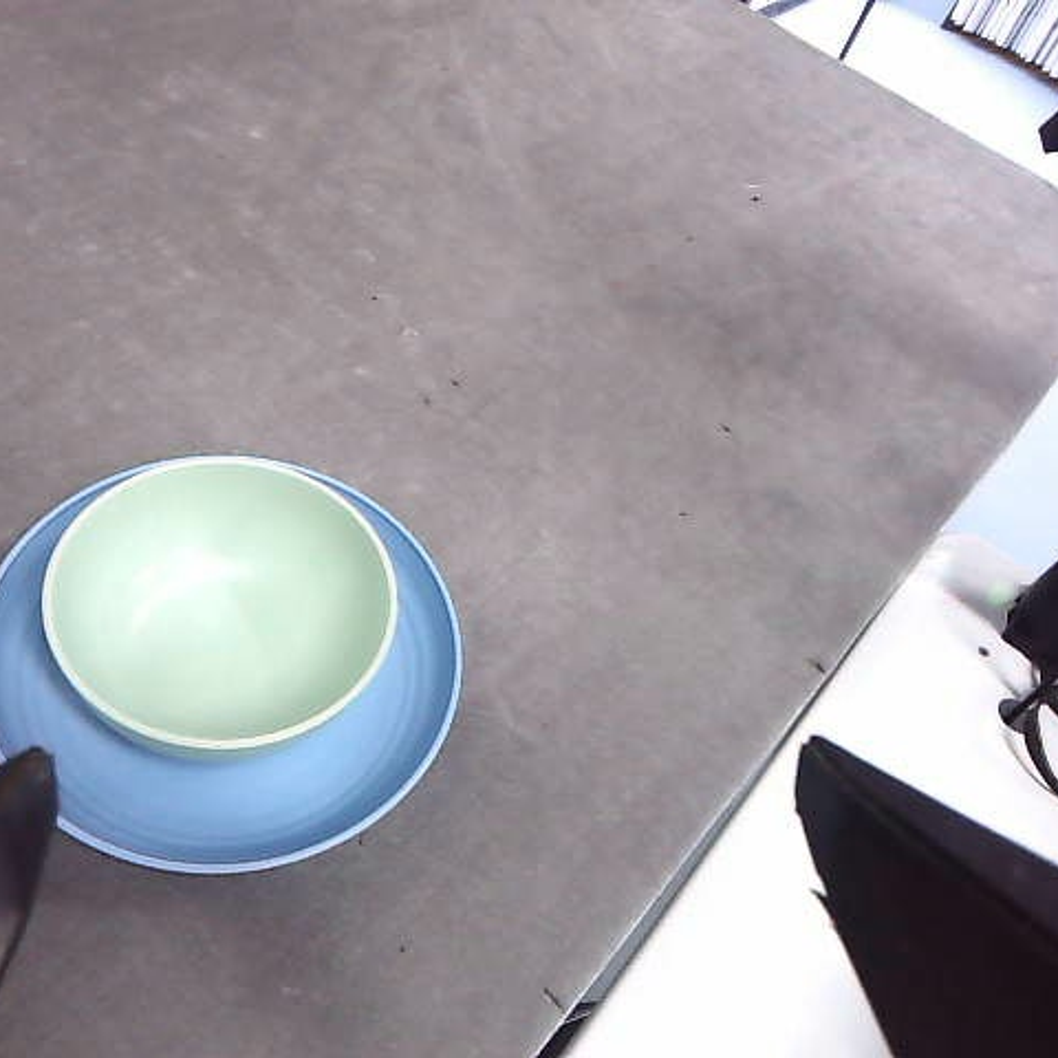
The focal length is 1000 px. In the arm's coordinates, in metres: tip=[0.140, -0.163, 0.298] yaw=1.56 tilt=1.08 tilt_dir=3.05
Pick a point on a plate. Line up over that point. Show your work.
Plate: at (382, 761)
Where the gripper would land: below the image
Gap right in the image ≈ 0.018 m
Gap up in the image ≈ 0.144 m
Image right, in the arm's axes = (cos(yaw), sin(yaw)) = (cos(1.56), sin(1.56)) = (0.011, 1.000)
Image up, in the arm's axes = (-sin(yaw), cos(yaw)) = (-1.000, 0.011)
Move = gap right · image right + gap up · image up = 0.018 · (0.011, 1.000) + 0.144 · (-1.000, 0.011) = (-0.144, 0.020) m
New position = tip + move = (0.140, -0.163) + (-0.144, 0.020) = (-0.004, -0.143) m
Length of the move = √((-0.144)² + 0.020²) = 0.145 m
Lined up before the move (within 0.02 m)? 0.145 ≥ 0.02, so no
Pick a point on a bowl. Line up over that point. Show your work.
Bowl: at (219, 598)
Where the gripper would land: below the image
Gap right in the image ≈ -0.059 m
Gap up in the image ≈ 0.218 m
Image right, in the arm's axes = (cos(yaw), sin(yaw)) = (cos(1.56), sin(1.56)) = (0.011, 1.000)
Image up, in the arm's axes = (-sin(yaw), cos(yaw)) = (-1.000, 0.011)
Move = gap right · image right + gap up · image up = -0.059 · (0.011, 1.000) + 0.218 · (-1.000, 0.011) = (-0.219, -0.057) m
New position = tip + move = (0.140, -0.163) + (-0.219, -0.057) = (-0.079, -0.220) m
Length of the move = √((-0.219)² + (-0.057)²) = 0.226 m
Lined up before the move (within 0.02 m)? 0.226 ≥ 0.02, so no
